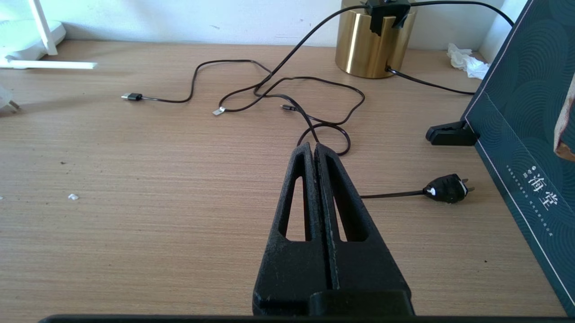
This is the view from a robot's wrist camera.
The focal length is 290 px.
### depth of the dark teal patterned flat box at (521,134)
328 mm.

### I want to know how far the point at (379,217) is from the dark teal patterned flat box at (521,134).
188 mm.

### Work out whether the point at (552,183) or the point at (245,157) is the more distant one.
The point at (245,157).

### In terms of depth, which comes first from the camera: the point at (217,305) or the point at (139,28)?
The point at (217,305).

### the point at (102,47) or the point at (379,217) nearer to camera
The point at (379,217).

### please estimate depth for the point at (49,174)
355 mm.

